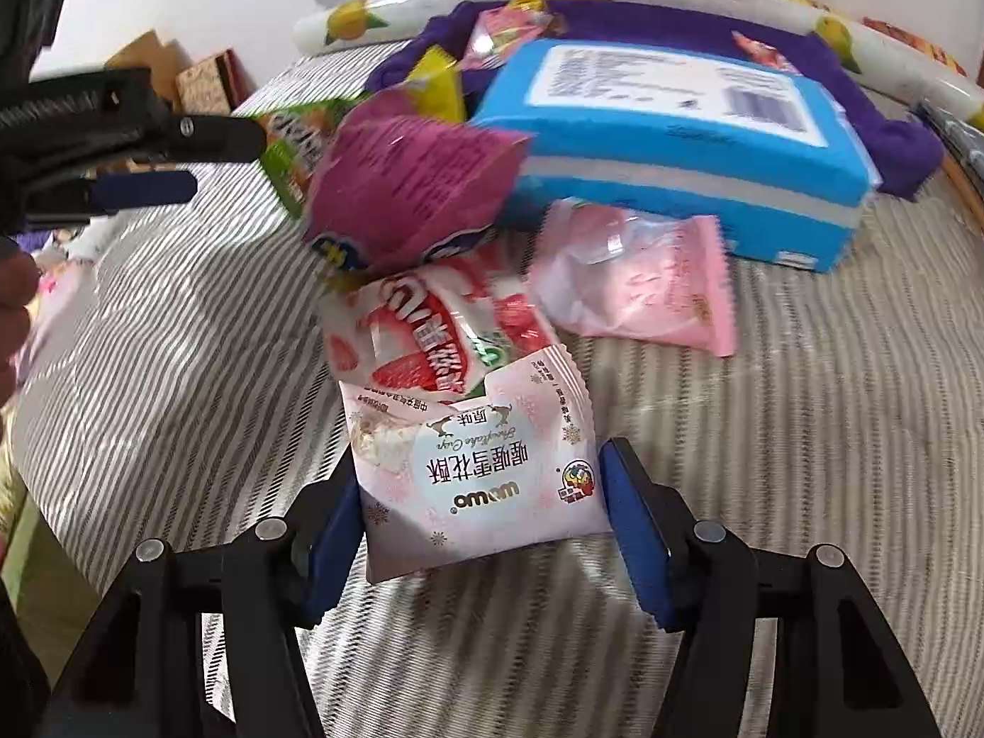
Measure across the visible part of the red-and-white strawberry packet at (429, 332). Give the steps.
Physical size ~ 6.9 cm
Edge pixels: (324, 352), (542, 312)
Size in pixels = sqrt((542 - 324)**2 + (352 - 312)**2) = 222 px
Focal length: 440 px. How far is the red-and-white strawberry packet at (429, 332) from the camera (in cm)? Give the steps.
Distance = focal length * physical size / size in pixels = 440 * 6.9 / 222 = 13.7 cm
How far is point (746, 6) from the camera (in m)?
0.26
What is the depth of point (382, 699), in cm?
9.0
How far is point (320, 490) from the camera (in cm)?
8.7
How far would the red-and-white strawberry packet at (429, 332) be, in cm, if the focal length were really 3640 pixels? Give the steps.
Distance = focal length * physical size / size in pixels = 3640 * 6.9 / 222 = 113.1 cm
